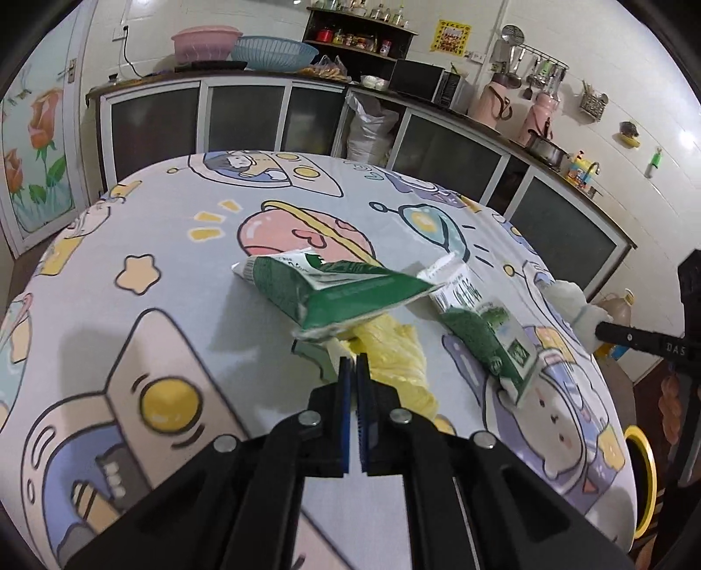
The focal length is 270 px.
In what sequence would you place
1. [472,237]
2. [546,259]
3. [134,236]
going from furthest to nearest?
1. [546,259]
2. [472,237]
3. [134,236]

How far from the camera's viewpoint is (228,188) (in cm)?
33.5

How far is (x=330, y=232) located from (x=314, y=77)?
4.658ft

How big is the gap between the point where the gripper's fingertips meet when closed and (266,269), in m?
0.097

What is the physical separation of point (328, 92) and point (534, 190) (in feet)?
4.081

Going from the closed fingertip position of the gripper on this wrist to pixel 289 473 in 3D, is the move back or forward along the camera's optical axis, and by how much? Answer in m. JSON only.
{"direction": "back", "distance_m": 0.075}

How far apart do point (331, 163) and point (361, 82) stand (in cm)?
141.8

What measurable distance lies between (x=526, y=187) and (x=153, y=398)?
1390mm

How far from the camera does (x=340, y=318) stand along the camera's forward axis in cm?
13.0

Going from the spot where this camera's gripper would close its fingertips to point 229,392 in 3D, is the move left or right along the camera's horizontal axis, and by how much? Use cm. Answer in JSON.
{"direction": "left", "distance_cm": 8.0}

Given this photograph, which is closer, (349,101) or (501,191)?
(501,191)

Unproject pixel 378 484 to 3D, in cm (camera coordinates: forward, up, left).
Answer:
(14.1, -11.7, -1.8)

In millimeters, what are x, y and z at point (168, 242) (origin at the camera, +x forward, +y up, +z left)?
(232, 60, 192)

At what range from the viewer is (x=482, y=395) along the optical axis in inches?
8.34

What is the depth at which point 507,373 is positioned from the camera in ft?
0.715

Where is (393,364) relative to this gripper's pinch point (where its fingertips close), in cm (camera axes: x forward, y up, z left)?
(1.5, -0.1, -2.4)

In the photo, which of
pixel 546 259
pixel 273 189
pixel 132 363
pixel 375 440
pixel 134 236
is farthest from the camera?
pixel 546 259

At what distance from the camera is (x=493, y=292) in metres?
0.337

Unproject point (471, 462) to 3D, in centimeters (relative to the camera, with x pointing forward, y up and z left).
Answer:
(6.0, -4.6, -3.4)

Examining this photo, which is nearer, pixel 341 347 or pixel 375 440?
pixel 375 440

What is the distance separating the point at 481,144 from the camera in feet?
3.369

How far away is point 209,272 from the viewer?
0.223 meters

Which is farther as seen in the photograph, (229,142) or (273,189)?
(229,142)

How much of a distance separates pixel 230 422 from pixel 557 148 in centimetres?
149.2

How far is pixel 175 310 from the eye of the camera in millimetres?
186

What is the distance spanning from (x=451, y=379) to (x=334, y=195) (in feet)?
1.037

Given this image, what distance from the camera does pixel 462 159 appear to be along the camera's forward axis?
114.1 centimetres
